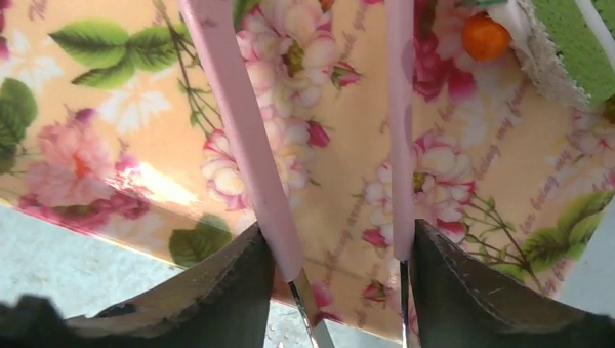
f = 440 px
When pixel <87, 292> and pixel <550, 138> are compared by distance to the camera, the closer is pixel <550, 138>.
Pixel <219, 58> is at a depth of 0.110 m.
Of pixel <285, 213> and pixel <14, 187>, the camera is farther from pixel <14, 187>.
